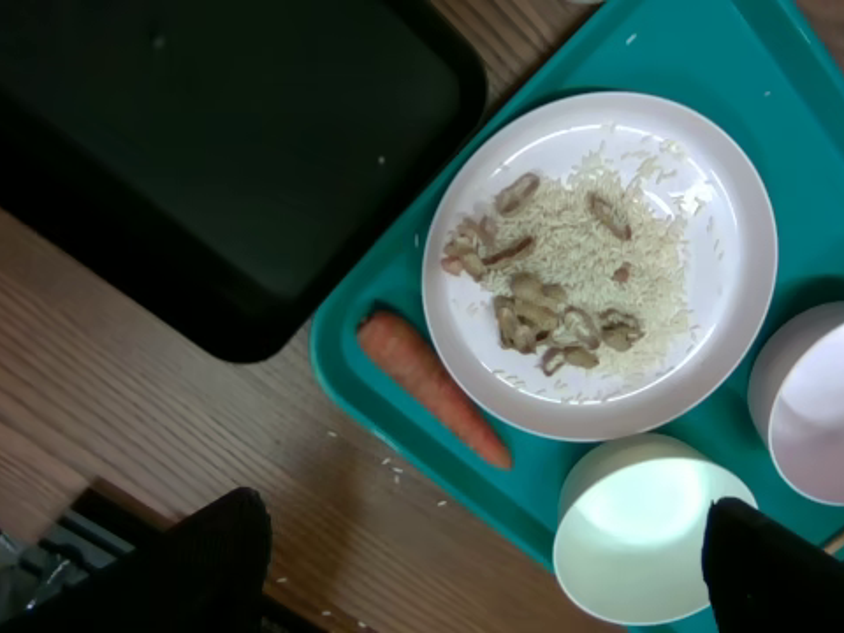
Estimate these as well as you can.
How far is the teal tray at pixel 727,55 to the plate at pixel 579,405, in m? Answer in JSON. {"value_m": 0.200}
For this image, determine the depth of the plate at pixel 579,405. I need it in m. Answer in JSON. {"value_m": 0.334}
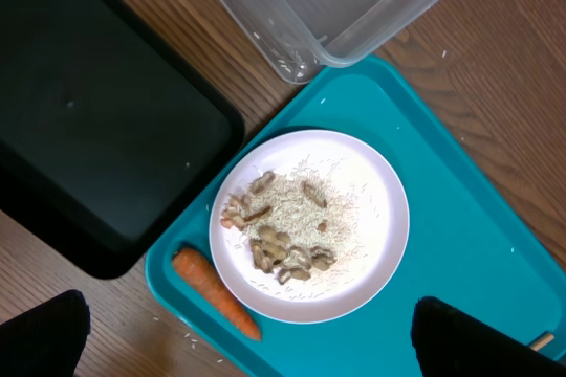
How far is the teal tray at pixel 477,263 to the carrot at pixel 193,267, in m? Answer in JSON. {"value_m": 0.295}
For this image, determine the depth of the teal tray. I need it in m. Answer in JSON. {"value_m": 0.356}
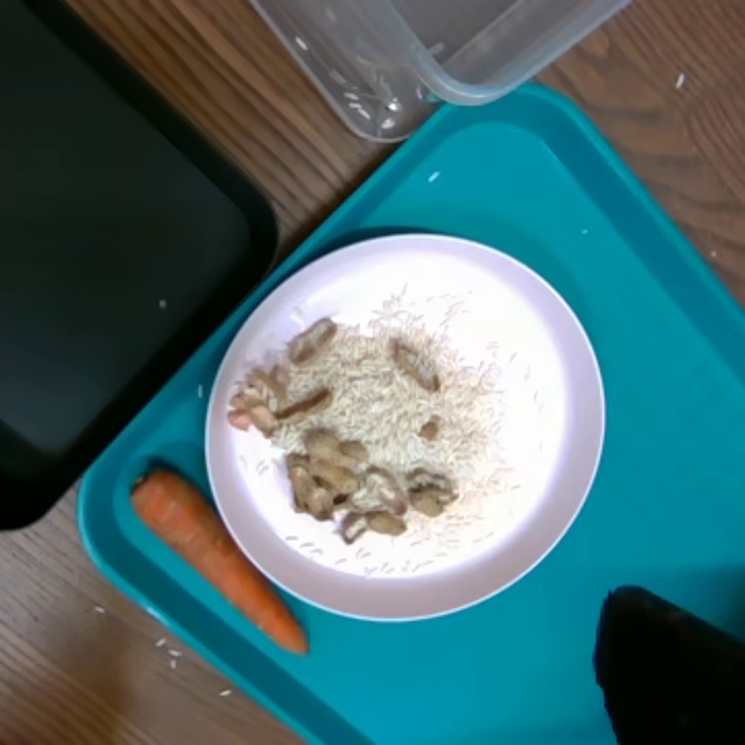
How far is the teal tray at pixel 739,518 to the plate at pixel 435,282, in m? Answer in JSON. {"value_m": 0.215}
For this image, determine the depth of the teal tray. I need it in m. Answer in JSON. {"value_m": 0.354}
